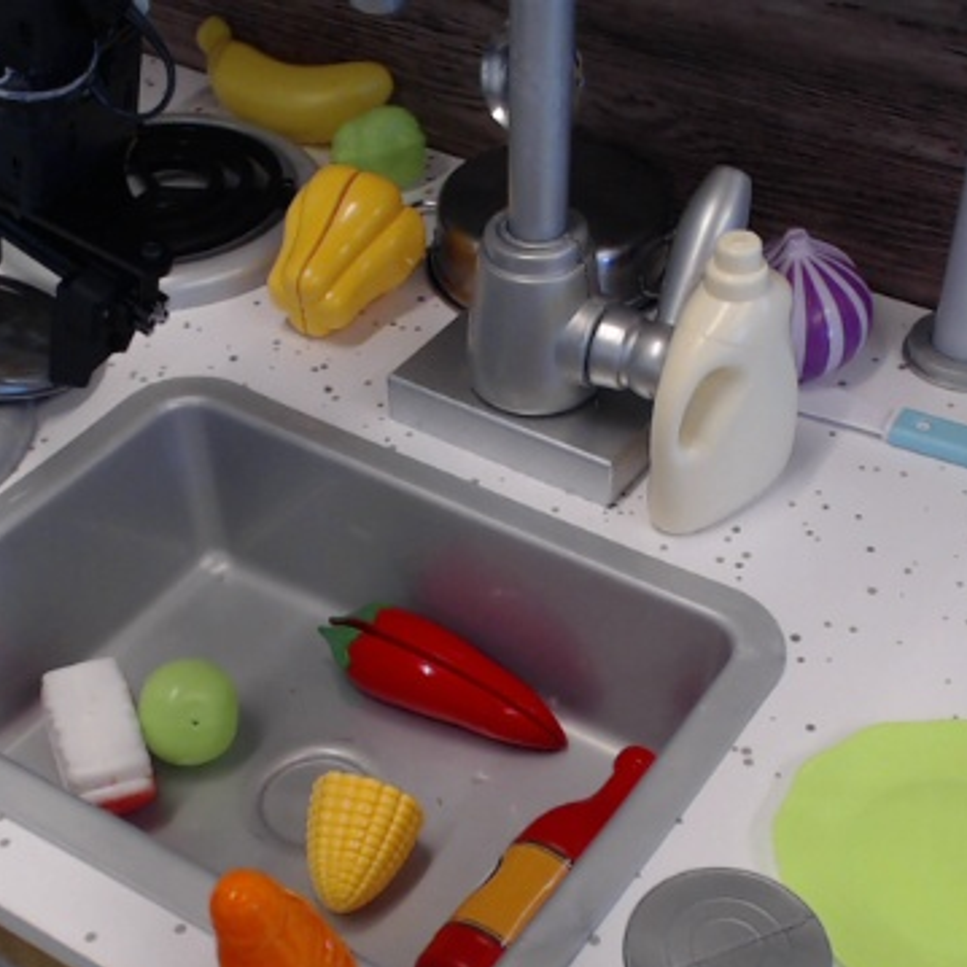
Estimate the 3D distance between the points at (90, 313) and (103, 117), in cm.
5.5
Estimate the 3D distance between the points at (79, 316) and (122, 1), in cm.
9.6
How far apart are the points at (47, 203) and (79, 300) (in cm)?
2.9
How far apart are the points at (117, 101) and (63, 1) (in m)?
0.057
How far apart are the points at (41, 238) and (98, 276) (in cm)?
2.3
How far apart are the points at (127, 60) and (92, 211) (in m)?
0.043
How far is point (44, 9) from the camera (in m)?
0.405
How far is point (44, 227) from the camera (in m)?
0.484
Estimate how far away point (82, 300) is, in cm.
47.7
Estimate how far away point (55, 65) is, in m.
0.421
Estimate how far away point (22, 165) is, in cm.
45.1
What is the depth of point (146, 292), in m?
0.478
